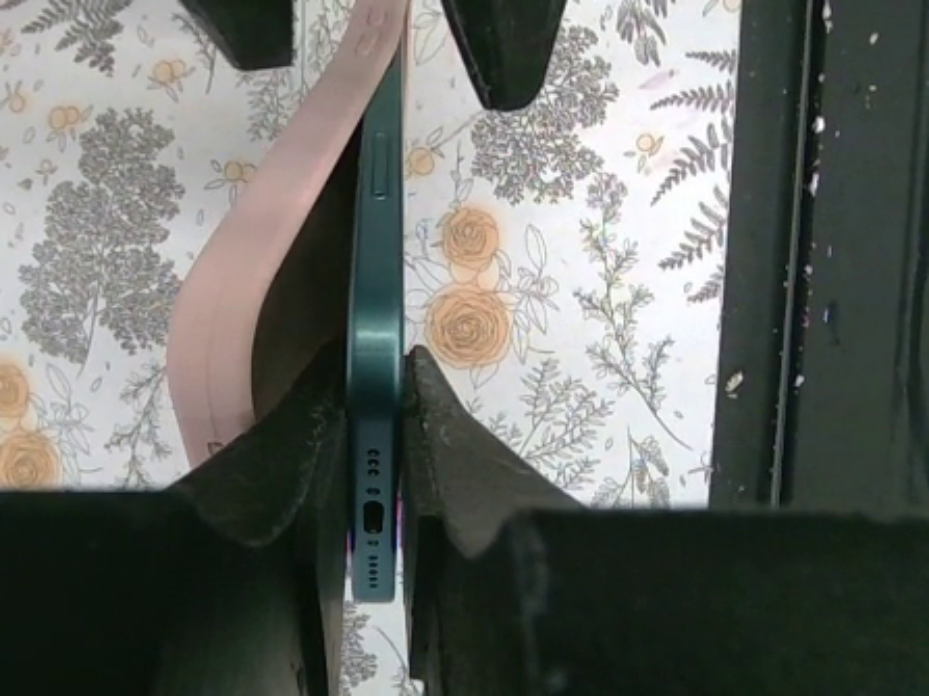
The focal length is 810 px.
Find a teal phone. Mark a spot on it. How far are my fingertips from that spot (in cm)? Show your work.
Where the fingertips would meet: pixel (374, 364), depth ≈ 14.9 cm
Teal phone: pixel (375, 343), depth ≈ 10.7 cm
Forward = object depth - fingertip depth = 10.7 - 14.9 = -4.2 cm
Right of the fingertips ≈ 0.1 cm
Down from the fingertips ≈ -0.8 cm
Total distance = √(forward² + right² + down²) = √((-4.2)² + 0.1² + (-0.8)²) = 4.3 cm
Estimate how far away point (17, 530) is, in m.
0.033
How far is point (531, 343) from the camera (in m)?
0.375
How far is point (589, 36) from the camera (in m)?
0.369
